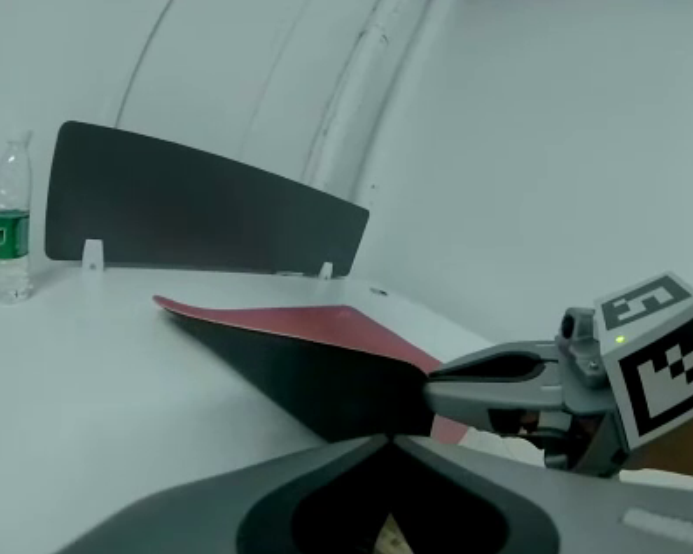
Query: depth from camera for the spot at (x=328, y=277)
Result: 83.2 cm or so.
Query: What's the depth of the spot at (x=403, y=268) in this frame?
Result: 97.4 cm.
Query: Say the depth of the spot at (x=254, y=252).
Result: I'd say 64.9 cm.
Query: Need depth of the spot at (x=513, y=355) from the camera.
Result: I'd estimate 17.7 cm.
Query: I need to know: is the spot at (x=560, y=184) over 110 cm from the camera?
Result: No
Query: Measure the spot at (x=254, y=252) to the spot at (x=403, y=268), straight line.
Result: Around 54.6 cm.
